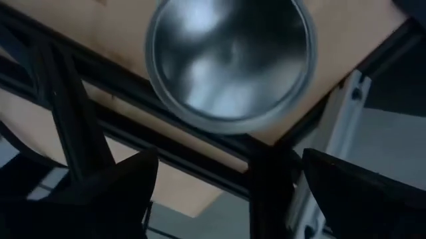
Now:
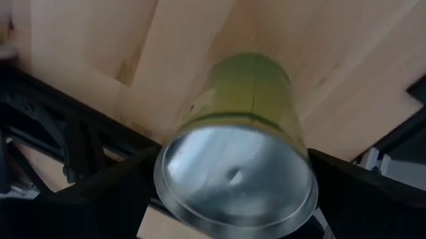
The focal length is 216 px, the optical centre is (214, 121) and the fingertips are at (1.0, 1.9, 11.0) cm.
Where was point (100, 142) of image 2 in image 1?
[76, 69]
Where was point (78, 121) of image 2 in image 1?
[48, 43]
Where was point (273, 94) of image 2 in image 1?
out of view
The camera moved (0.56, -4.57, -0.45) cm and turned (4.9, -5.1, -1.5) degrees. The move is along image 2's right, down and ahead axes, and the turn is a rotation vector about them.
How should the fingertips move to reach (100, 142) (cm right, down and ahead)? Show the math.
Match in image 1: (76, 69)
Lens distortion: small
Corrected for the turn = (76, 69) rotated by (-4.9, 5.1, 1.5) degrees = (105, 87)
Shift in y = 87 − 142 = -55 px
Pixels from centre = 87 − 121 = -34 px
Depth = (focal length × move down − pixels from centre × move ahead) / shift = (216 × (-4.57) − (-34) × (-0.45)) / (-55) = (-987.12 − 15.3) / (-55) = -1002.42 / (-55) = 18.2 cm
Right of the camera = (x − centre x) × depth / focal length = (100 − 214) × 18.2 / 216 = -9.6 cm
Down from the camera = (y − centre y) × depth / focal length = (142 − 121) × 18.2 / 216 = 1.8 cm
Offset = (right, down, depth) − fingertips = (-9.6, 1.8, 18.2) − (1.0, 1.9, 11.0) = (-10.6, -0.1, 7.2) cm
Is that point where the fingertips would close? no
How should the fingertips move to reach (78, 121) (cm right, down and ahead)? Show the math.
Match in image 1: (48, 43)
Lens distortion: small
Corrected for the turn = (48, 43) rotated by (-4.9, 5.1, 1.5) degrees = (82, 64)
Shift in y = 64 − 121 = -57 px
Pixels from centre = 64 − 121 = -57 px
Depth = (focal length × move down − pixels from centre × move ahead) / shift = (216 × (-4.57) − (-57) × (-0.45)) / (-57) = (-987.12 − 25.65) / (-57) = -1012.77 / (-57) = 17.8 cm
Right of the camera = (x − centre x) × depth / focal length = (78 − 214) × 17.8 / 216 = -11.2 cm
Down from the camera = (y − centre y) × depth / focal length = (121 − 121) × 17.8 / 216 = 0.0 cm
Offset = (right, down, depth) − fingertips = (-11.2, 0.0, 17.8) − (1.0, 1.9, 11.0) = (-12.2, -1.9, 6.8) cm
Is that point where the fingertips would close? no
